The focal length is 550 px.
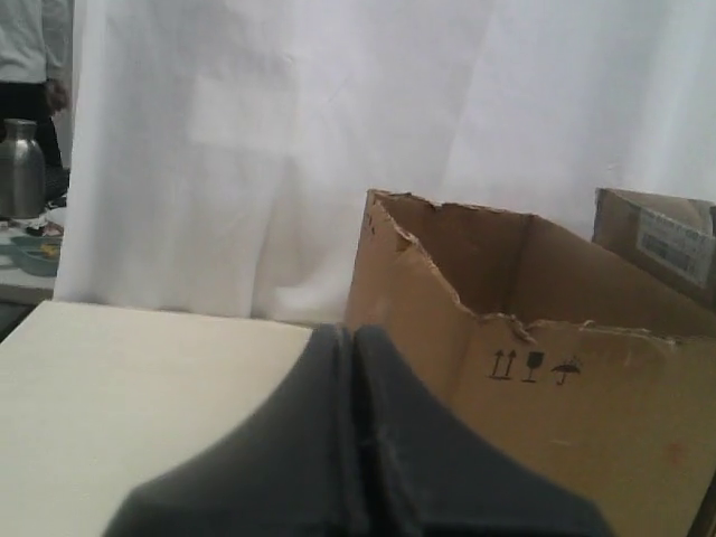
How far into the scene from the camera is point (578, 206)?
60.2 centimetres

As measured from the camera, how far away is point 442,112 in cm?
56.1

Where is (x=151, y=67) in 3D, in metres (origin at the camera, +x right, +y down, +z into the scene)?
(-0.192, -0.165, 0.521)

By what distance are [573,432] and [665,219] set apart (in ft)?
0.651

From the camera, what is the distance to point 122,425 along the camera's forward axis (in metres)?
0.455

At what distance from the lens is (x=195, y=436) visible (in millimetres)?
457

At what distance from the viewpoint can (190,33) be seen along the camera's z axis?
20.18 inches

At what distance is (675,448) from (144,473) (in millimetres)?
356

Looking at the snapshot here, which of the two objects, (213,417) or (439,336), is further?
(213,417)

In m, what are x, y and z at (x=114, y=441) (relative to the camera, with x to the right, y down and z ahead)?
(-0.188, 0.154, 0.434)

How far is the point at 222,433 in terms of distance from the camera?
468 mm

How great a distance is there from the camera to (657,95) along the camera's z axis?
56.1 cm

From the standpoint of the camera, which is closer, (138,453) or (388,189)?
(138,453)

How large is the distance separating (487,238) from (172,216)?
1.075 ft

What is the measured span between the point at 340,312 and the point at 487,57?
0.308 meters

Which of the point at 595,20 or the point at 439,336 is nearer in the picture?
the point at 439,336

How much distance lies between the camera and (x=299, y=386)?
3.44 inches

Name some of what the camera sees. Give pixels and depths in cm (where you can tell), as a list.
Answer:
- metal flask [20,168]
- cardboard box [582,415]: 30.9 cm
